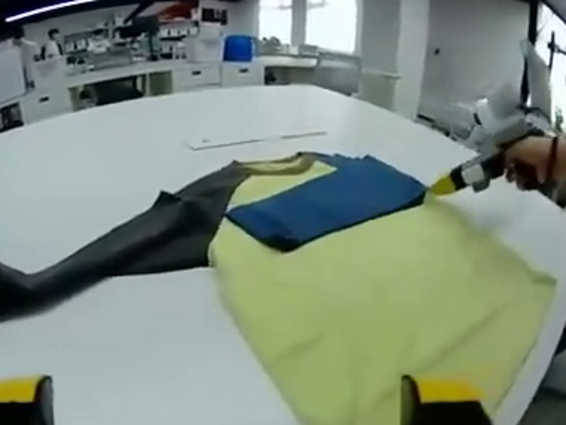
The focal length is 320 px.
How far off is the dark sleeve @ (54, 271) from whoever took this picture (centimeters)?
Roughly 22.4 centimeters
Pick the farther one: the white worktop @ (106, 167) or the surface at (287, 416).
The white worktop @ (106, 167)
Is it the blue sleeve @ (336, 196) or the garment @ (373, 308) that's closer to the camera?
The garment
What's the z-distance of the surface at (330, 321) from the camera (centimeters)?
Roughly 23.7 centimeters
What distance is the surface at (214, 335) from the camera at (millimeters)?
Roughly 214 millimeters
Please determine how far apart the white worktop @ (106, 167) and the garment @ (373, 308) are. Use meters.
Roughly 0.450 meters
